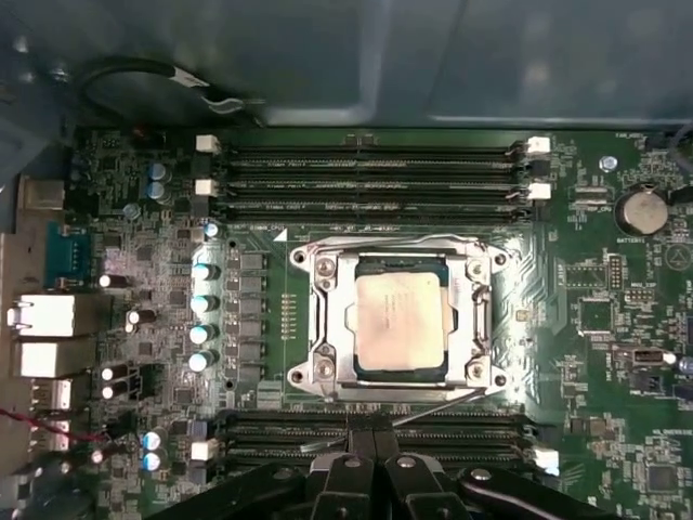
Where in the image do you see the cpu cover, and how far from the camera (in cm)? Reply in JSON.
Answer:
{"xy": [468, 326], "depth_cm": 19.4}

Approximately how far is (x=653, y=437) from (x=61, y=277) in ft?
0.932

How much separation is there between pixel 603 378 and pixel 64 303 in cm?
23.9

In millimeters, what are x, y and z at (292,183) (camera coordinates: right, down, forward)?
(-24, -38, 204)

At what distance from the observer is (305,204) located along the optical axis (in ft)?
0.669

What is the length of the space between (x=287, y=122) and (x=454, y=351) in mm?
133

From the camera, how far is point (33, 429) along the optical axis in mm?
185

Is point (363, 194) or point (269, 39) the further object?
point (363, 194)

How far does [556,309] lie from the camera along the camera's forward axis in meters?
0.200

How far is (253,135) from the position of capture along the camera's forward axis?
0.206m

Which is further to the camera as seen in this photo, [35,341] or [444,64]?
[35,341]

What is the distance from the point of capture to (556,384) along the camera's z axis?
19.8cm

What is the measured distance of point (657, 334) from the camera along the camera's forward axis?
0.199 m

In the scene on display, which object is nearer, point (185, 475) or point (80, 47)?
point (80, 47)

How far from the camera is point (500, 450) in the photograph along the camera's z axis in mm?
193

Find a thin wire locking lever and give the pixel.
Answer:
(415, 416)

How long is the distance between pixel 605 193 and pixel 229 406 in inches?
8.04

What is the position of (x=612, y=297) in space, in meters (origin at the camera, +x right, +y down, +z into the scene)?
(0.126, 0.015, 0.200)

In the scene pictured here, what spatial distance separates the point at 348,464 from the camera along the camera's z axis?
11.0 centimetres
